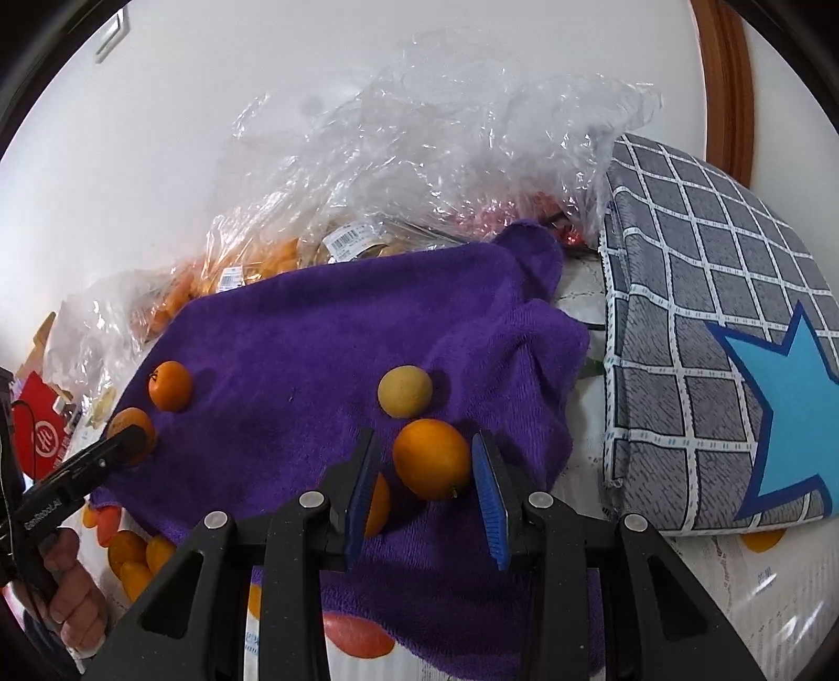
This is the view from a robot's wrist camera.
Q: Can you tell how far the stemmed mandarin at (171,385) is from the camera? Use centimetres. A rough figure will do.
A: 20 cm
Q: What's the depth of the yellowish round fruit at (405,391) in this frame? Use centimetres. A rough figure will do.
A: 15 cm
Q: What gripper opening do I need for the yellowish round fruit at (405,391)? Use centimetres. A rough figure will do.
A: 3 cm
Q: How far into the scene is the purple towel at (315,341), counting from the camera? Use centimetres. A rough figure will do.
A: 23 cm
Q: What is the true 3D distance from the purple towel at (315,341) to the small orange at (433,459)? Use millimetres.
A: 147 mm
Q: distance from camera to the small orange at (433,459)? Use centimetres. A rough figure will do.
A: 12 cm
